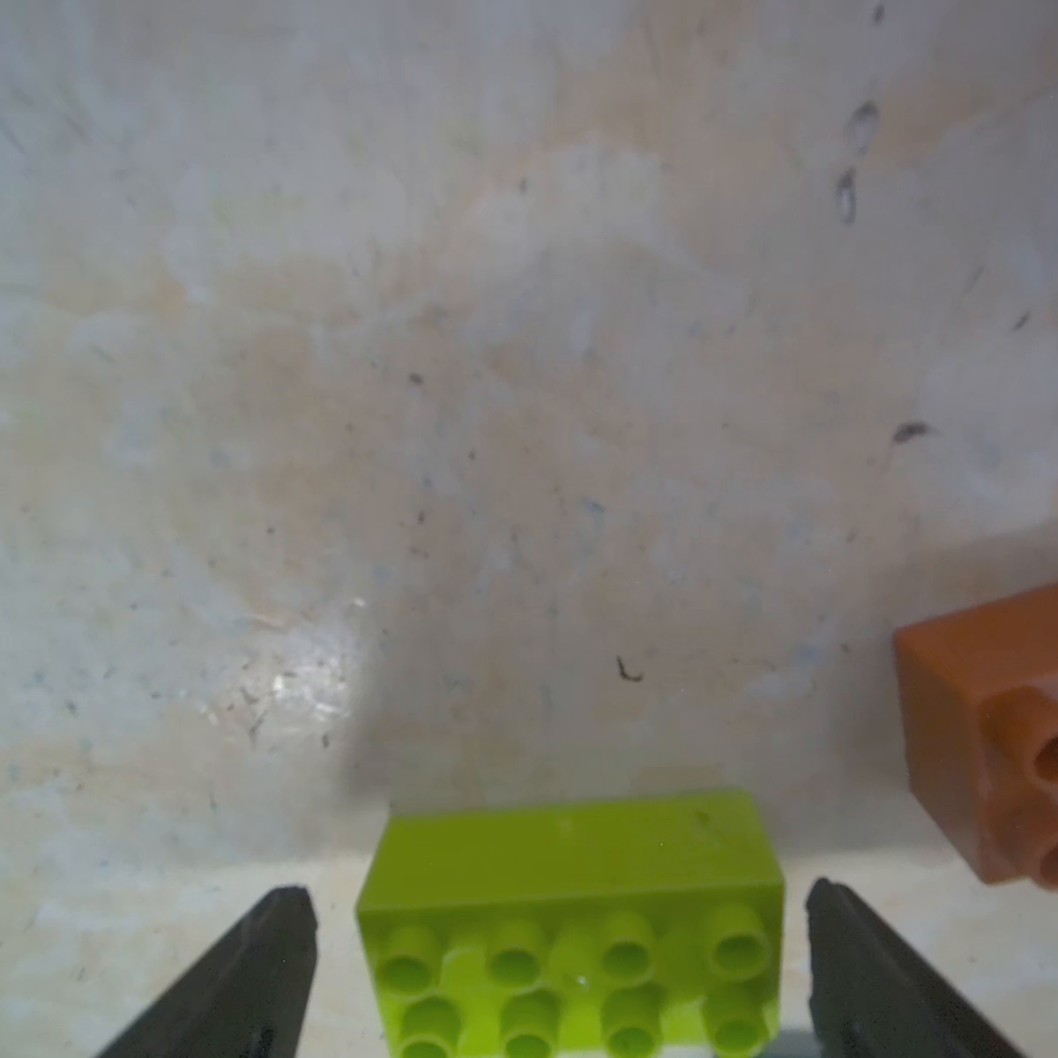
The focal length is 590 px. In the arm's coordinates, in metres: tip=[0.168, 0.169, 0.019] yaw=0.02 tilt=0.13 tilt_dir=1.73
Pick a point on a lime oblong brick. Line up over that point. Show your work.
Lime oblong brick: at (570, 915)
Spot straight below the gripper: (567, 900)
Gap right in the image ≈ 0.000 m
Gap up in the image ≈ 0.005 m (as if seen from straight overhead; perspective puts the point's pixel below the landing spot)
Image right, in the arm's axes = (cos(yaw), sin(yaw)) = (cos(0.02), sin(0.02)) = (1.000, 0.020)
Image up, in the arm's axes = (-sin(yaw), cos(yaw)) = (-0.020, 1.000)
Move = gap right · image right + gap up · image up = 0.000 · (1.000, 0.020) + 0.005 · (-0.020, 1.000) = (0.000, 0.005) m
Goal = tip + move = (0.168, 0.169) + (0.000, 0.005) = (0.168, 0.174) m
Distance to move = √(0.000² + 0.005²) = 0.005 m
Already lined up (within 0.02 m)? 0.005 < 0.02, so yes
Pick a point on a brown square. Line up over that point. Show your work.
Brown square: at (1054, 713)
Spot straight below the gripper: (567, 900)
Gap right in the image ≈ 0.062 m
Gap up in the image ≈ 0.039 m
Image right, in the arm's axes = (cos(yaw), sin(yaw)) = (cos(0.02), sin(0.02)) = (1.000, 0.020)
Image up, in the arm's axes = (-sin(yaw), cos(yaw)) = (-0.020, 1.000)
Move = gap right · image right + gap up · image up = 0.062 · (1.000, 0.020) + 0.039 · (-0.020, 1.000) = (0.061, 0.040) m
Goal = tip + move = (0.168, 0.169) + (0.061, 0.040) = (0.229, 0.209) m
Distance to move = √(0.061² + 0.040²) = 0.073 m
Already lined up (within 0.02 m)? 0.073 ≥ 0.02, so no
